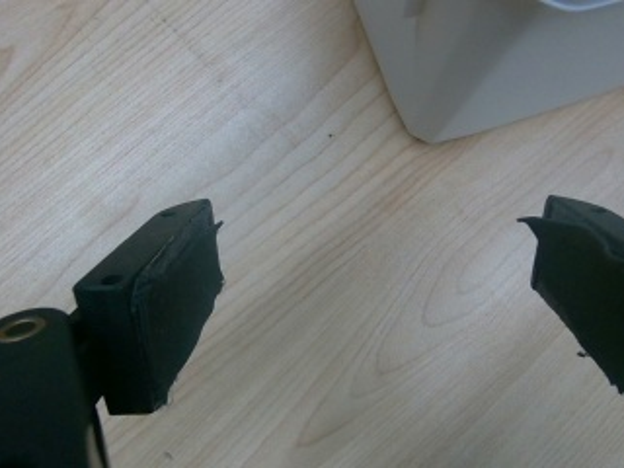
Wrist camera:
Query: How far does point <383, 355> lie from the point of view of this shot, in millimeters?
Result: About 185 mm.
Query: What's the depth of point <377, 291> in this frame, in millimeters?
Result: About 189 mm.
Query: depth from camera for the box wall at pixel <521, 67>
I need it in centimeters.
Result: About 11.9 cm.
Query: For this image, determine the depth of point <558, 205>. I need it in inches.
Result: About 3.6 in.
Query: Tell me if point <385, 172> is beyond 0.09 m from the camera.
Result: Yep.
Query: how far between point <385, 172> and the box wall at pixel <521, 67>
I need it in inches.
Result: About 3.3 in.
